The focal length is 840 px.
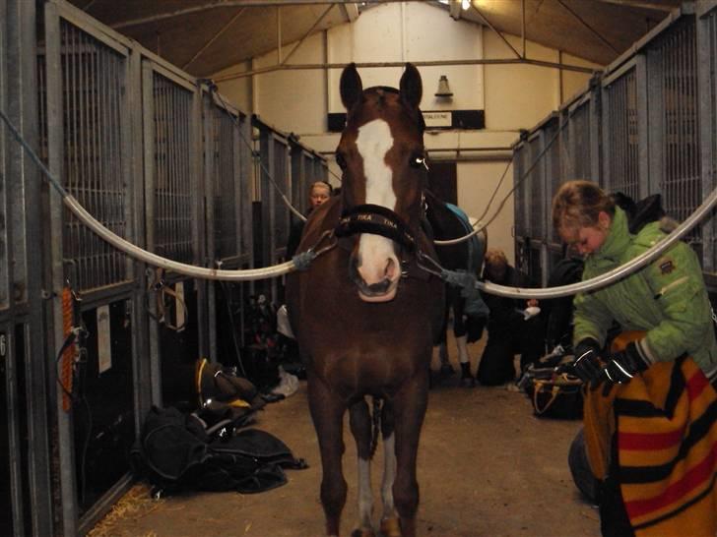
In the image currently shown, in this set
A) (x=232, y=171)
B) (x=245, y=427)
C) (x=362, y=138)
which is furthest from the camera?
(x=232, y=171)

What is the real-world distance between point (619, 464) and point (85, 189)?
2.17 metres

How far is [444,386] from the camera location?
6.12 m

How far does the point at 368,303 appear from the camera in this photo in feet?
8.47

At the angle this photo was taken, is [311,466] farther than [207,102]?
No

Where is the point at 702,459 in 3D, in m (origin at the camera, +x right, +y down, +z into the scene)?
(0.99, 0.55, 2.42)

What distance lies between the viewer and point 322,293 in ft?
8.77

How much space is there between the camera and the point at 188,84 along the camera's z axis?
15.6 ft

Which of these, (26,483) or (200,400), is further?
(200,400)

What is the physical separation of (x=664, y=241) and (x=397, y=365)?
907 mm

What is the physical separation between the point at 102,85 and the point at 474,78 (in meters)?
10.6

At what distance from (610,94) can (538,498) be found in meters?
2.56

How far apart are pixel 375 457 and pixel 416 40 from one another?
33.8 ft

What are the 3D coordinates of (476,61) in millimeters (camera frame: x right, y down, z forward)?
(1485, -2616, 10594)

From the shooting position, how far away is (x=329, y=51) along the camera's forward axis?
13.6 m

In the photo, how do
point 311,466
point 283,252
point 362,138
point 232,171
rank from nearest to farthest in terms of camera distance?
point 362,138
point 311,466
point 232,171
point 283,252

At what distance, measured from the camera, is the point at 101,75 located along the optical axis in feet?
11.3

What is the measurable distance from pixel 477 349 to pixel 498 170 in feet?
18.4

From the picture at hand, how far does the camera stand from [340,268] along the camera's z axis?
261 cm

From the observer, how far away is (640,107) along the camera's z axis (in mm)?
4016

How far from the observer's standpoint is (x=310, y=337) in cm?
275

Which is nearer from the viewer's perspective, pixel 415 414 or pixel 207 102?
pixel 415 414

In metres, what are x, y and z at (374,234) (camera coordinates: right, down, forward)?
(0.04, -0.09, 2.19)
